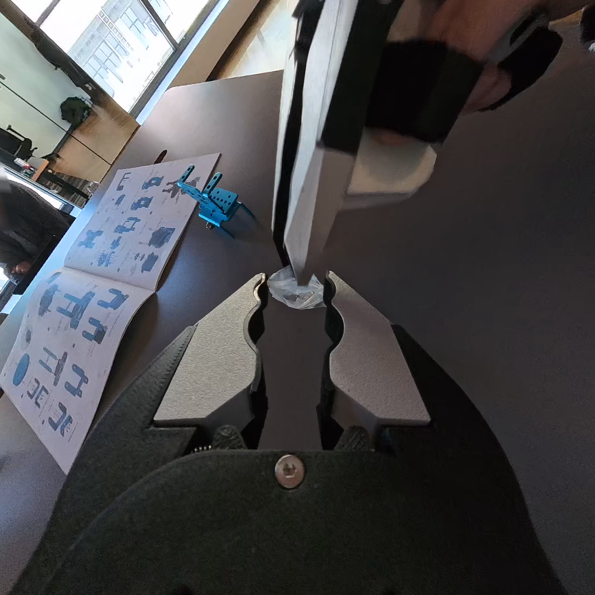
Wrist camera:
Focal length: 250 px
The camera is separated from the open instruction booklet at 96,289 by 34 cm.
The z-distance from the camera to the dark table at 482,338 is 15 cm.
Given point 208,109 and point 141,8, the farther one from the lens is point 141,8.
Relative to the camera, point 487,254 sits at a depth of 16 cm.
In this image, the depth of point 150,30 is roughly 269 cm.
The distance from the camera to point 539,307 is 14 cm.
